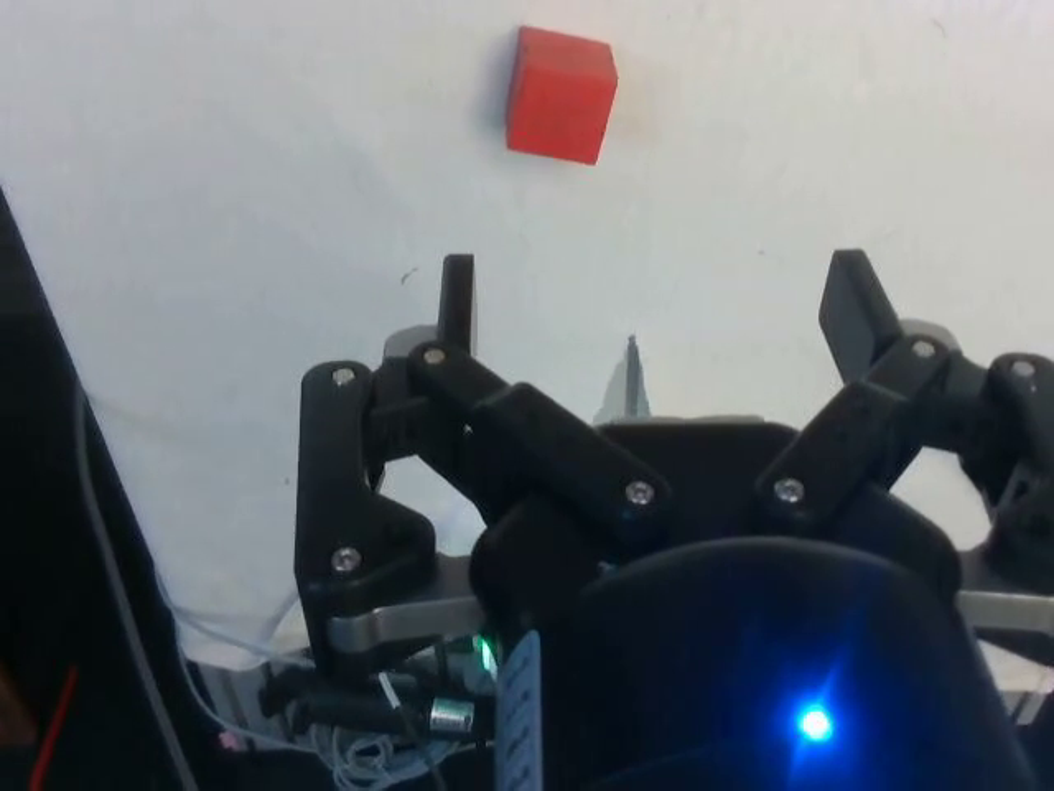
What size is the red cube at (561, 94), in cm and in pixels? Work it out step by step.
Actual size: about 6.3 cm
Edge pixels: (550, 155), (572, 37)
Size in the image = sqrt((572 - 550)^2 + (155 - 37)^2) = 120 px
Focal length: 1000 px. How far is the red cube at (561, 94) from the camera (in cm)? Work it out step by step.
Distance = focal length * actual size / size in the image = 1000 * 6.3 / 120 = 52.5 cm
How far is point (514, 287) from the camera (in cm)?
65.0
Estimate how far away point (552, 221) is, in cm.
61.9
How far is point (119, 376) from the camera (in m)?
0.69
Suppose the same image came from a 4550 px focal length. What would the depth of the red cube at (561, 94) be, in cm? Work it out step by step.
Distance = focal length * actual size / size in the image = 4550 * 6.3 / 120 = 238.9 cm
